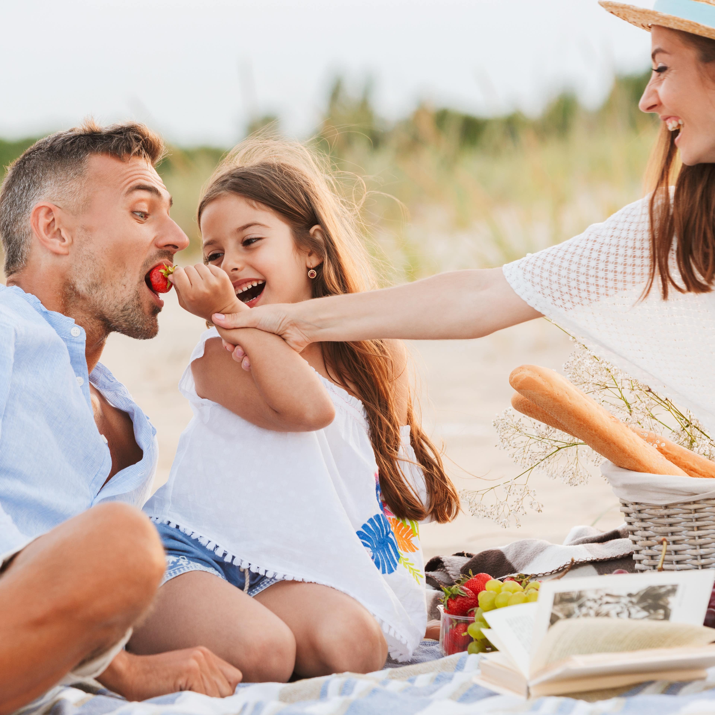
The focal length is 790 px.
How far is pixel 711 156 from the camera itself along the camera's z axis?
95.9 inches

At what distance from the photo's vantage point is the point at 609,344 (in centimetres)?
269

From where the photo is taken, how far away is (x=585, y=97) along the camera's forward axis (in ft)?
33.6

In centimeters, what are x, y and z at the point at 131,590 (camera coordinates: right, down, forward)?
(-47, 48, 164)

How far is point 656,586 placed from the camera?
1.82 m

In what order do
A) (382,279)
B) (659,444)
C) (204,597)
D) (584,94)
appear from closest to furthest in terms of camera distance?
(204,597) → (659,444) → (382,279) → (584,94)

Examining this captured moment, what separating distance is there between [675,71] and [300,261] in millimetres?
1517

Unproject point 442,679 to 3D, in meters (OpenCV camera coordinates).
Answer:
(0.22, 0.84, 2.07)

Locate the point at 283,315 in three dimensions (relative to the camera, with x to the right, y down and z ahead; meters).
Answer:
(-0.25, -0.14, 2.71)

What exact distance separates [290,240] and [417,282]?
28.8 inches

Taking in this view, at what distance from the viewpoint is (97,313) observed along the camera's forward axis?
283 centimetres

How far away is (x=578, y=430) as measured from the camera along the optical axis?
8.54 ft

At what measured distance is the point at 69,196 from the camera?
9.23ft

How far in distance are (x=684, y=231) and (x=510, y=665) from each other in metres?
1.45

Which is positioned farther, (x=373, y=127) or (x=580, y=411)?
(x=373, y=127)

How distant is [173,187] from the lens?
11.8 m

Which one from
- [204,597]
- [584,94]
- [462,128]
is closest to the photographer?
[204,597]

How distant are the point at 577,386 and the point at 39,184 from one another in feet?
7.37

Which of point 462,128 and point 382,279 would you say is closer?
point 382,279

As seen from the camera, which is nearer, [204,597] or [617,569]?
[204,597]

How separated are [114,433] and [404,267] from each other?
6125mm

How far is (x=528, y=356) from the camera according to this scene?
28.9ft

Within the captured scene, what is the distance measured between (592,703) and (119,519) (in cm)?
111
